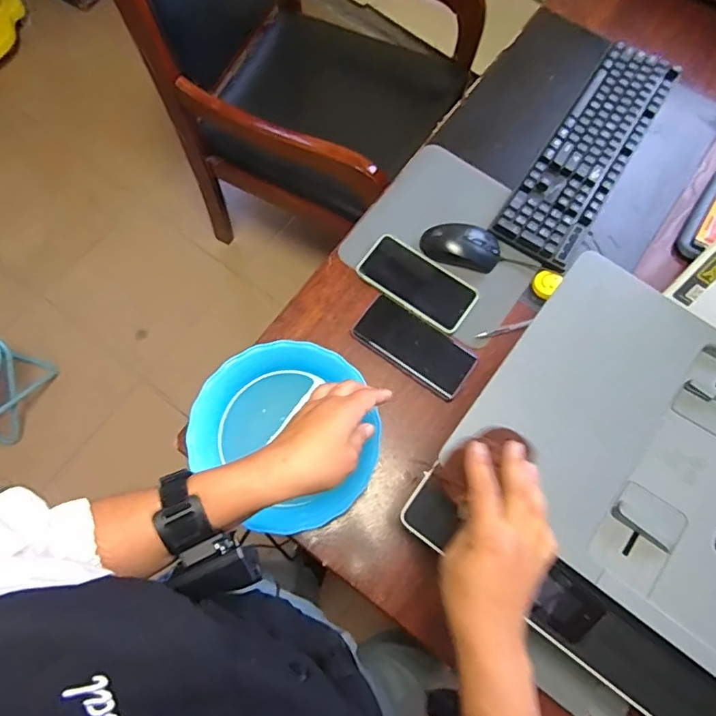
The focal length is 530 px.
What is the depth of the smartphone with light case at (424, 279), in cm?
74.2
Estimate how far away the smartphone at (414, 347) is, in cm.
71.4
